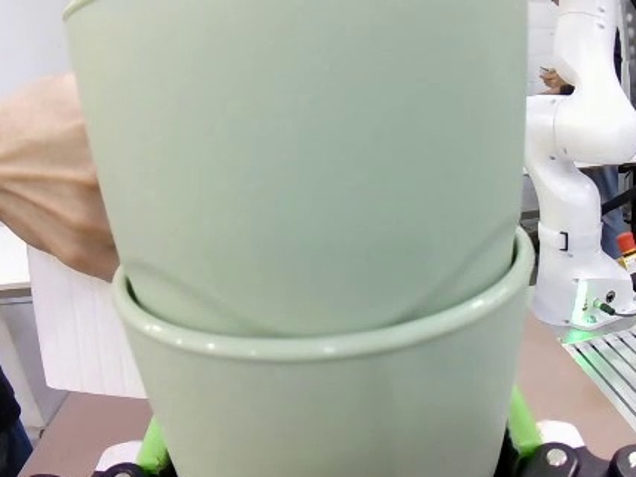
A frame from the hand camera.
Q: Tell me how far into the scene the spot at (550, 454) sits, measured from the camera. [meters]
A: 0.095 metres
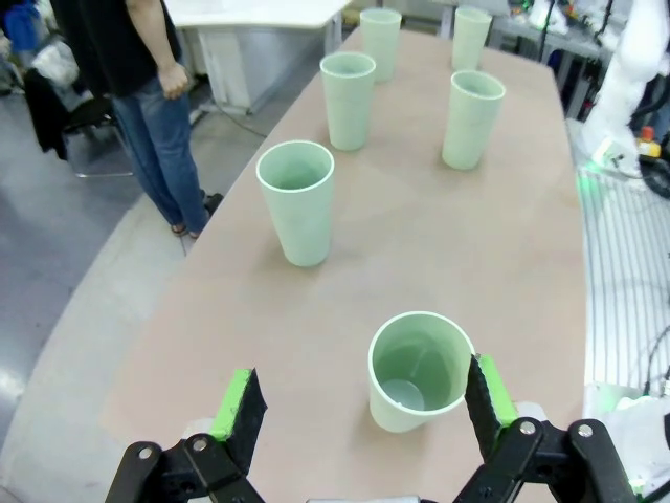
Q: Tell me how far into the scene the spot at (638, 67) sits, measured from the camera. [meters]
A: 0.590 metres
